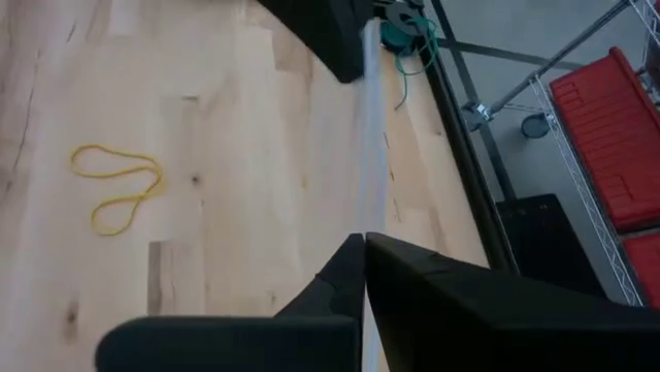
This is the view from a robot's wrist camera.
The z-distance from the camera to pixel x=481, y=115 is 142.7 cm.
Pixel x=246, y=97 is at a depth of 37.6 cm.
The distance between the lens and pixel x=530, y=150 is 166.8 cm.
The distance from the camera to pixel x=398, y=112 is 44.6 cm.
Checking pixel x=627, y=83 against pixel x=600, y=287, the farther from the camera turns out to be pixel x=627, y=83.
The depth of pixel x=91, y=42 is 34.1 cm.
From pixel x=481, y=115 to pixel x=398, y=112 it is 114.5 cm.
